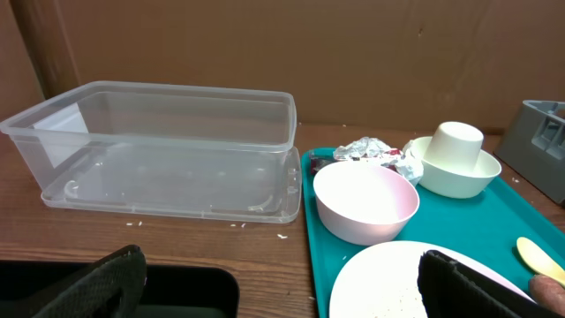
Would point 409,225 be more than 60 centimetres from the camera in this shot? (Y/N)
N

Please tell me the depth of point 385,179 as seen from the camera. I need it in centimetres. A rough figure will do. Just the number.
37

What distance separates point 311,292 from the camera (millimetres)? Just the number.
269

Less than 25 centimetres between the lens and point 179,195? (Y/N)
N

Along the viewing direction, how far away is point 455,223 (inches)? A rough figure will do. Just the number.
14

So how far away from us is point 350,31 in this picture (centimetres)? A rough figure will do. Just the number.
52

